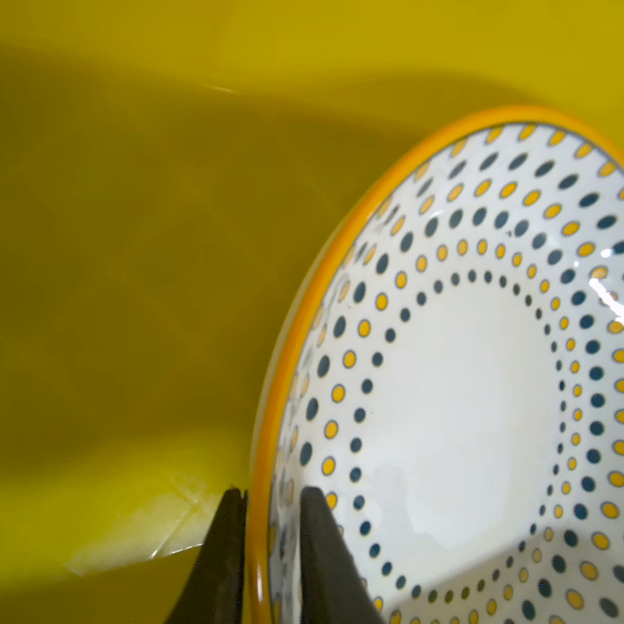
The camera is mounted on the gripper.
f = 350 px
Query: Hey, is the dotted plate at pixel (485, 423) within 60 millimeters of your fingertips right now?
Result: no
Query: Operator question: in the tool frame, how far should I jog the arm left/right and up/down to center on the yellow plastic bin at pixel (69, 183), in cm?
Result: 5.8 centimeters to the left and 7.3 centimeters up
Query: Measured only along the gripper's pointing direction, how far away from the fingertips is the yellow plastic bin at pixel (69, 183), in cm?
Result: approx. 4.7 centimeters
